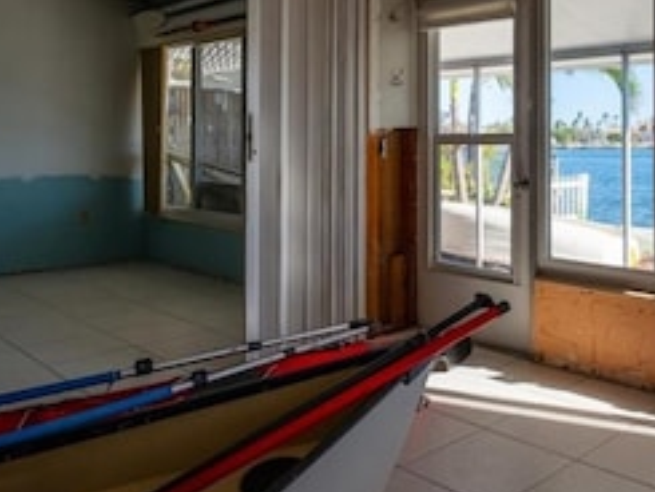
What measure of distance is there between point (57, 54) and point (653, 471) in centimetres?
634

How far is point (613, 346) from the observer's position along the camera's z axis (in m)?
3.06

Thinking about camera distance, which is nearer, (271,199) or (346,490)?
(346,490)

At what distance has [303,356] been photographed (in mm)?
2572

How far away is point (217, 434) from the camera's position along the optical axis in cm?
198

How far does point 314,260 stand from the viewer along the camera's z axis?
385 centimetres

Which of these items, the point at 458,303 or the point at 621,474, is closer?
the point at 621,474

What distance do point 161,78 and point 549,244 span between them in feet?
15.6

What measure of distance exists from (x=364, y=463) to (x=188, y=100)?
18.4 feet

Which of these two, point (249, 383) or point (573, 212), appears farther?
point (573, 212)

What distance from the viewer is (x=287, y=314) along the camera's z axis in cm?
380

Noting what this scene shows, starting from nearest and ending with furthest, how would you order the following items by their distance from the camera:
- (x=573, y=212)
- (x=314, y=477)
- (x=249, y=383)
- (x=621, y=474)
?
(x=314, y=477)
(x=249, y=383)
(x=621, y=474)
(x=573, y=212)

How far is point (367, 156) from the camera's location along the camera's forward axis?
3949mm

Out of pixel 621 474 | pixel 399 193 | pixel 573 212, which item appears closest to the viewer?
pixel 621 474

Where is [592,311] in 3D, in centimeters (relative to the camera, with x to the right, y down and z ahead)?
(136, 35, 314)

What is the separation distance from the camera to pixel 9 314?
5366 millimetres

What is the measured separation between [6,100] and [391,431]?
594cm

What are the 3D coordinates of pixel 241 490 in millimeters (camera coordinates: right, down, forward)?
(-191, 678, 2130)

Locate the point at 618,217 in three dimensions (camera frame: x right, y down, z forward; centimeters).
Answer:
(160, -14, 325)

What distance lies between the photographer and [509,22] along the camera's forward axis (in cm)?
341

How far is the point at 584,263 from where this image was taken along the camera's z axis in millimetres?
3236

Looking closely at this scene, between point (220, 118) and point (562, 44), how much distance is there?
396cm

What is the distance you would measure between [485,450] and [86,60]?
576cm
